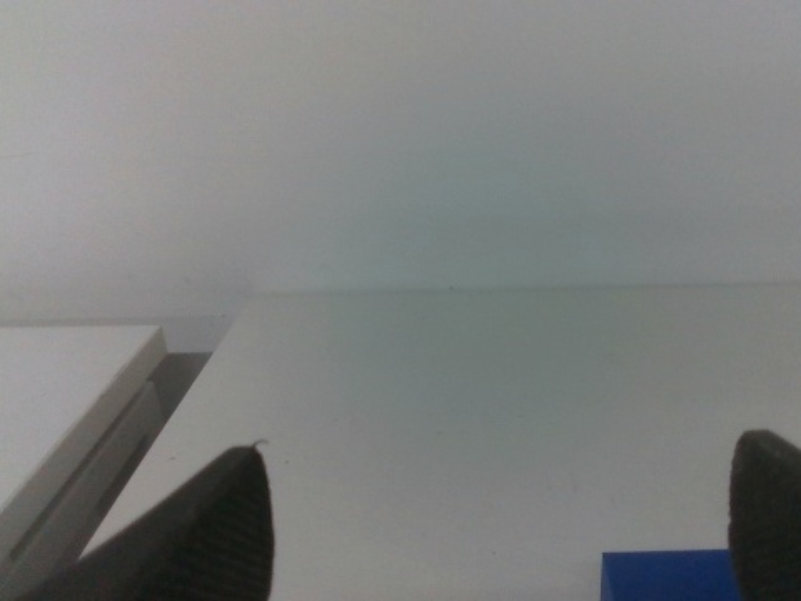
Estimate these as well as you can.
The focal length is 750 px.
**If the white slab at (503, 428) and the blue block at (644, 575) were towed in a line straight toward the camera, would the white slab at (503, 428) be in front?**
no

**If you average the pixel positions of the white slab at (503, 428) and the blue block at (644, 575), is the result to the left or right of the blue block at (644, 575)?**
left

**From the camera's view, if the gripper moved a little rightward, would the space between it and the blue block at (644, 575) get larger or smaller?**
smaller

